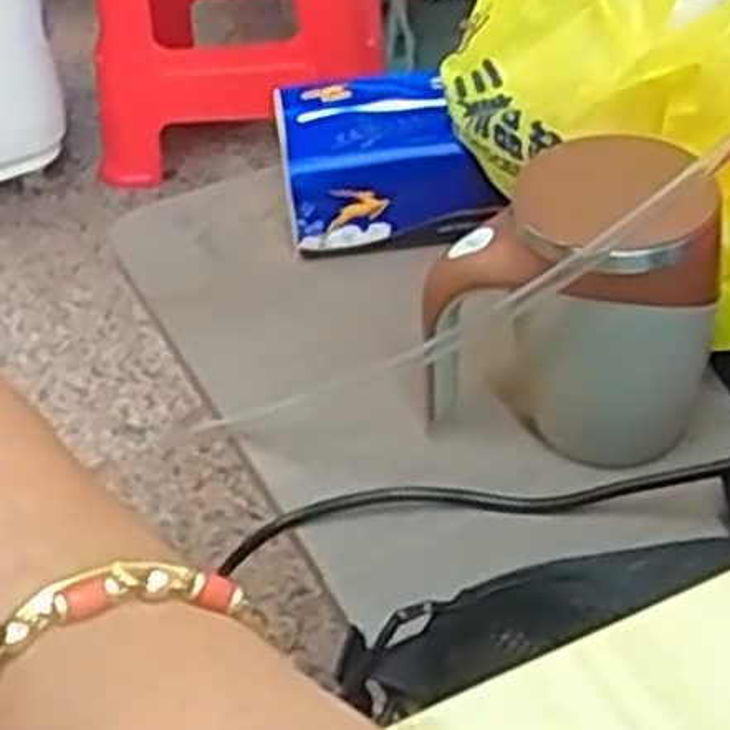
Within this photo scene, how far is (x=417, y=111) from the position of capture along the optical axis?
704 millimetres

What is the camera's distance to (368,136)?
70.3cm

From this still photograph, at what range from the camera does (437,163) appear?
2.286 feet

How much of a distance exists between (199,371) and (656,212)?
283mm

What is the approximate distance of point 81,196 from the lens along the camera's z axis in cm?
177.3

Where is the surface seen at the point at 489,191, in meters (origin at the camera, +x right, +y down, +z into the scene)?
(0.068, -0.095, 0.687)

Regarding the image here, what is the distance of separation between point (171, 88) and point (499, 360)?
1.17m

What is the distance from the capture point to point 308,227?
72.0 centimetres

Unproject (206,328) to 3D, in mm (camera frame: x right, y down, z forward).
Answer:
(-87, -20, 698)

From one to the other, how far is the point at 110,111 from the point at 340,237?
1.12 m

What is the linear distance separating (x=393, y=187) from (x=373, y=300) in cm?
6.7

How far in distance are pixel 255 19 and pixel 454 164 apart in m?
1.45

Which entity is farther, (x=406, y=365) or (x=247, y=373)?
(x=247, y=373)

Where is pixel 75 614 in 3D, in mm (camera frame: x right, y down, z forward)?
(-47, 40, 212)

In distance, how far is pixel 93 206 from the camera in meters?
1.76

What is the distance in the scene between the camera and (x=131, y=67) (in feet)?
5.58

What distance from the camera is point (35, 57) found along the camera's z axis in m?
1.60

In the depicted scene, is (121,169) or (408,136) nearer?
(408,136)

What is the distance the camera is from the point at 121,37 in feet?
5.56

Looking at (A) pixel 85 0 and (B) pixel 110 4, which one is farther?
(A) pixel 85 0

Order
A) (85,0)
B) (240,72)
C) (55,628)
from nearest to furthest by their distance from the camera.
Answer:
(55,628) → (240,72) → (85,0)

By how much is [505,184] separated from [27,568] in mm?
467

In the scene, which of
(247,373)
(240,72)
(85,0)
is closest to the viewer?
(247,373)
